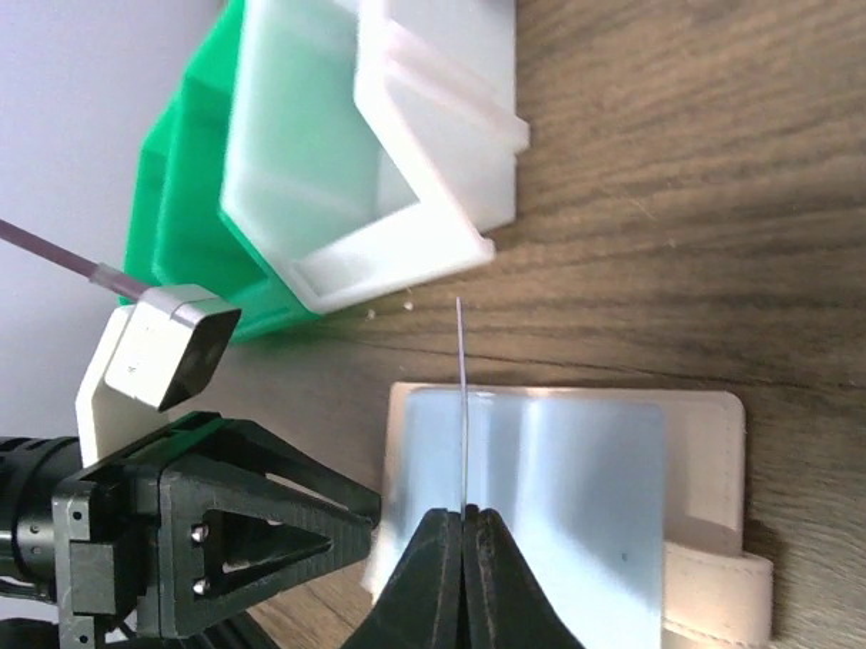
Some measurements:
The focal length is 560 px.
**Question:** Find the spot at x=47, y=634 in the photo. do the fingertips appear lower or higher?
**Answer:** In the photo, the fingertips appear higher than the spot at x=47, y=634.

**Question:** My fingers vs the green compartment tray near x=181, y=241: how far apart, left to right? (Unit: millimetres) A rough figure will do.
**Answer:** Something like 176 mm left.

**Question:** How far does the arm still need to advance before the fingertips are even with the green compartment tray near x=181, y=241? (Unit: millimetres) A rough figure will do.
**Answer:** I'd say 267 mm.

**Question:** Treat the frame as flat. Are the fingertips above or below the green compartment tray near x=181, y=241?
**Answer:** The fingertips appear below the green compartment tray near x=181, y=241 in the frame.

